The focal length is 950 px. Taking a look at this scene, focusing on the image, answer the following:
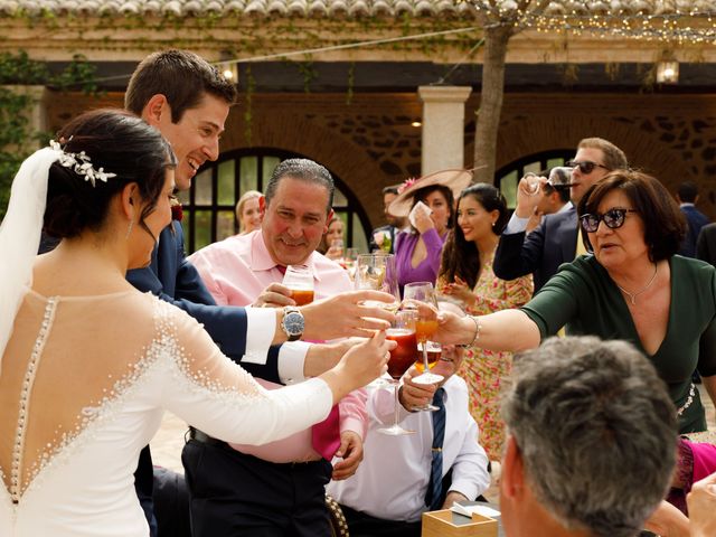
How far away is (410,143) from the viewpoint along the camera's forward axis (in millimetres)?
14273

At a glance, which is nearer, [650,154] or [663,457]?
[663,457]

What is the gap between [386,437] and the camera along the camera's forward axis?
3.74m

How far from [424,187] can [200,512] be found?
533cm

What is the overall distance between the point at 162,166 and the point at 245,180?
42.1ft

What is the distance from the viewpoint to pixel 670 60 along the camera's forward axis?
1161cm

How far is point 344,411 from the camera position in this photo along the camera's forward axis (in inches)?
120

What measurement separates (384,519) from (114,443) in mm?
1893

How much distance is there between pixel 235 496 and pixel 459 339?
808 mm

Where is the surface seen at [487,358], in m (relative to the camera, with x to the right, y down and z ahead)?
(0.79, 0.55, 5.79)

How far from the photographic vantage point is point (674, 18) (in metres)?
10.8

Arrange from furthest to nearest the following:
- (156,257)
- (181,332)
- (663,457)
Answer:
(156,257)
(181,332)
(663,457)

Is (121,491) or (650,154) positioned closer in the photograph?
(121,491)

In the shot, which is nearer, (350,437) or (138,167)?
(138,167)

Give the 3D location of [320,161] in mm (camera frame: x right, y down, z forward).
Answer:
(-573, -1634, 14523)

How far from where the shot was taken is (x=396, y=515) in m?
3.63

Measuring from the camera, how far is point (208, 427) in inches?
78.7

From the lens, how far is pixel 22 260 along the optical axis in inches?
76.2

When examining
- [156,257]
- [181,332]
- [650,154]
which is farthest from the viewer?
[650,154]

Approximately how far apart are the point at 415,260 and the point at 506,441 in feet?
18.5

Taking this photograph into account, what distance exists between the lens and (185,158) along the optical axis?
2.69 m

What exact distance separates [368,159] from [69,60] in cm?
443

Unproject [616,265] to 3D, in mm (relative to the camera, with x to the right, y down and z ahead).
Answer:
(841, -9, 3082)
